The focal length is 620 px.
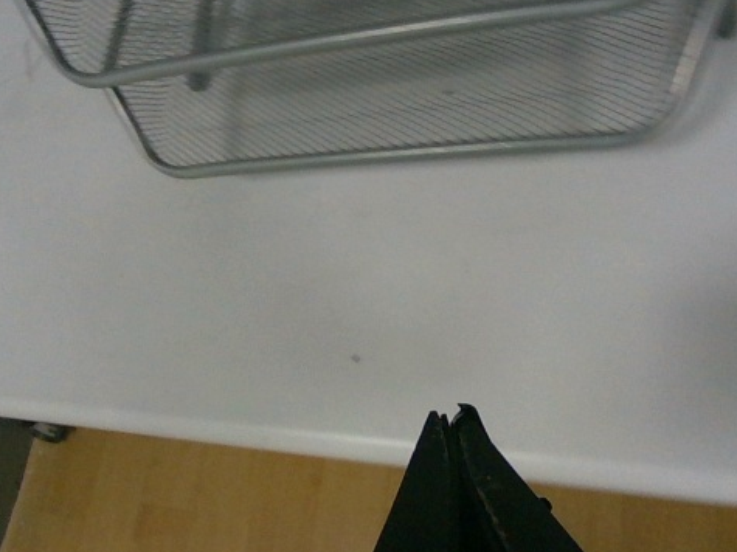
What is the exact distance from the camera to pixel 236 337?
31.3 cm

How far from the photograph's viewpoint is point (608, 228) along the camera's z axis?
0.264 m

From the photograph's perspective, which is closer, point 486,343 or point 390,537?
point 390,537

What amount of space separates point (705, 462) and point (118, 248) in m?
0.314

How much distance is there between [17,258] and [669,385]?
0.376 meters

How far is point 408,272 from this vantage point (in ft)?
0.954

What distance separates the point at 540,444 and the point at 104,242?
27.0 cm

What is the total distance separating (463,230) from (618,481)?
12.5cm

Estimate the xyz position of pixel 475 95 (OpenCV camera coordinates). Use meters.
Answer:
(0.053, -0.089, 0.305)

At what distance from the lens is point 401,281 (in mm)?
291

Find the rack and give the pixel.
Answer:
(419,76)

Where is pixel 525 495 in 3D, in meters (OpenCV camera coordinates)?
(0.020, 0.028, 0.078)

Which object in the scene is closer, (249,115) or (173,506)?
(249,115)

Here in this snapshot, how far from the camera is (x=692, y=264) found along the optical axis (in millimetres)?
248

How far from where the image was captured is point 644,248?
0.256 m

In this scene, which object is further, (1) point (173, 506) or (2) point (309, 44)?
(1) point (173, 506)

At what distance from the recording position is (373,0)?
0.346 meters

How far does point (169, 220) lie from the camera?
0.352 metres
